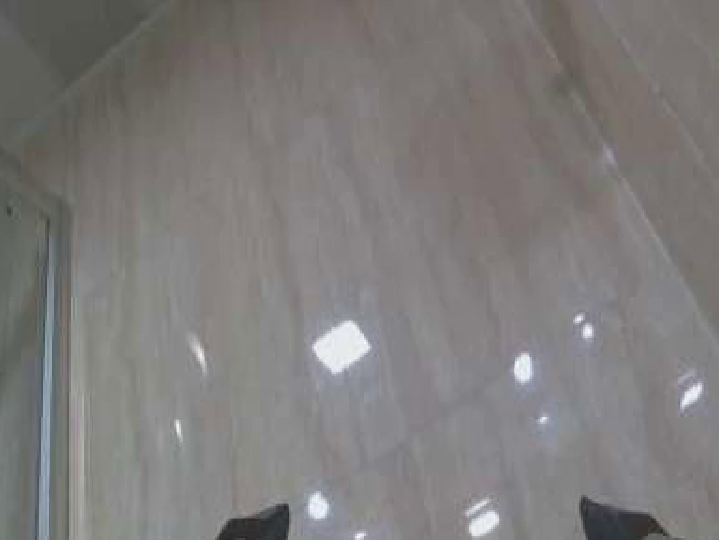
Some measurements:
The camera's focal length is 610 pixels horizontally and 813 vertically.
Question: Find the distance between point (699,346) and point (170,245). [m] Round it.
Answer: 1.01 m

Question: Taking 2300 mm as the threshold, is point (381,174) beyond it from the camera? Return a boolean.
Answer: False

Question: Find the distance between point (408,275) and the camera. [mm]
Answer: 1009 mm

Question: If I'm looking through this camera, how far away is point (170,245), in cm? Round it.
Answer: 131 cm

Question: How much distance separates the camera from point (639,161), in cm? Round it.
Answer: 80 cm

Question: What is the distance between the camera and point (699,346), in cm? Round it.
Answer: 75 cm

